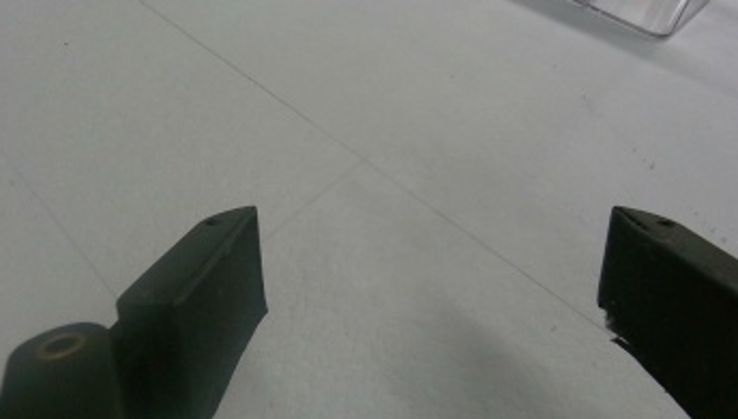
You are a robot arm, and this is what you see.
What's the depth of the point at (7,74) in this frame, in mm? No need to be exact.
about 217mm
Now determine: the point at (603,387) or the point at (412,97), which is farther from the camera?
the point at (412,97)
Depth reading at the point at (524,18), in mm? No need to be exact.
about 230mm
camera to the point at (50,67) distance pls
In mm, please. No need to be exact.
about 218mm
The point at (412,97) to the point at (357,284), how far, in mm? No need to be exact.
about 90mm
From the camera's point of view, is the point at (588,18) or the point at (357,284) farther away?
the point at (588,18)
